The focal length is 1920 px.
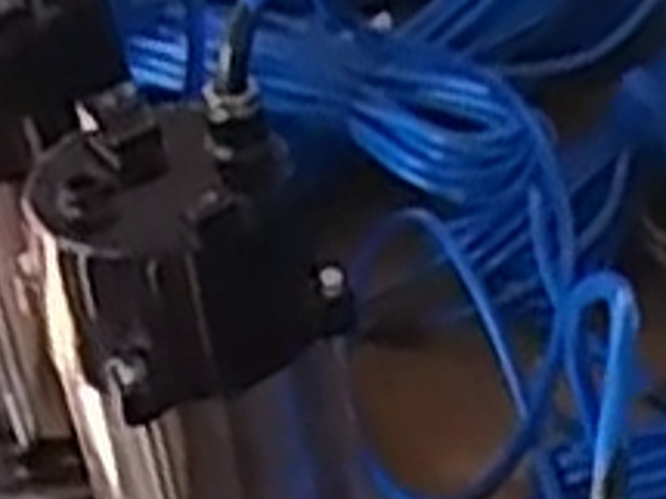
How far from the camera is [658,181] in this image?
102.5 centimetres

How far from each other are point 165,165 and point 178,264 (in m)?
0.05

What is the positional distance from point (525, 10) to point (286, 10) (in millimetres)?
160

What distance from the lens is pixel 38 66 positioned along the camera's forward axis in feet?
2.56

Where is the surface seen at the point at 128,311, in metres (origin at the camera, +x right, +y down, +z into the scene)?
(-0.066, 0.020, 0.638)

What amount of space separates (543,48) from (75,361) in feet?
1.72

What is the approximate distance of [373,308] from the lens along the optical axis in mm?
1000

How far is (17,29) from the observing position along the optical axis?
0.76 metres

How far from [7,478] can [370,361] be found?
201mm

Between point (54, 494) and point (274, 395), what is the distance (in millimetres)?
213

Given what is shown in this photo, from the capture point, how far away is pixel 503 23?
113.8 cm

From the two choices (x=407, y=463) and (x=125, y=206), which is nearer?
(x=125, y=206)

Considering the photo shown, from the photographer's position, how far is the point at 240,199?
2.097 feet

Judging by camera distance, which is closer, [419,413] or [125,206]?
[125,206]

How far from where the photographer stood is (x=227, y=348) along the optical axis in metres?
0.65

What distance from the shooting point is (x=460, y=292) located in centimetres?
97.9

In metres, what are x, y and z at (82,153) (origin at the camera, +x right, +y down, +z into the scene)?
(-0.083, -0.031, 0.661)

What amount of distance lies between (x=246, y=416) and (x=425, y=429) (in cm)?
30.3

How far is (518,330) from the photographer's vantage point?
958mm

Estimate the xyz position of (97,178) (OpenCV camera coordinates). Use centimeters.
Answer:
(-7.6, -2.3, 64.7)
